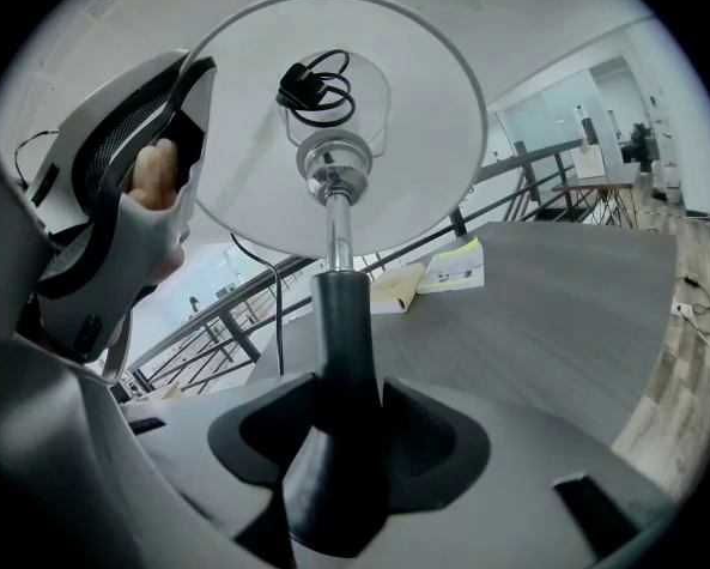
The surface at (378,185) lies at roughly 13.9 centimetres from the camera.
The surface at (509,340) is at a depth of 23.6 centimetres.
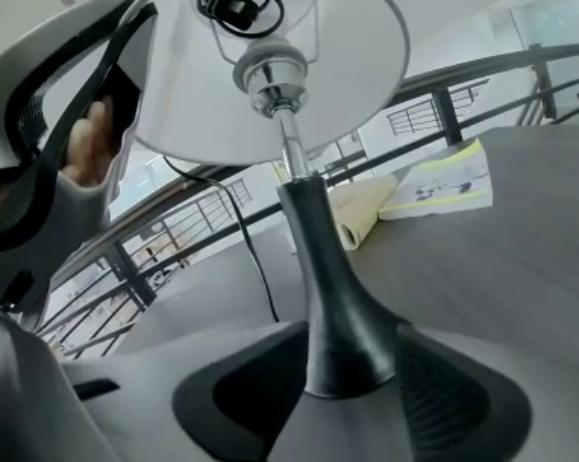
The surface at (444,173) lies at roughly 37.3 centimetres from the camera.
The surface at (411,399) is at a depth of 7.9 centimetres.
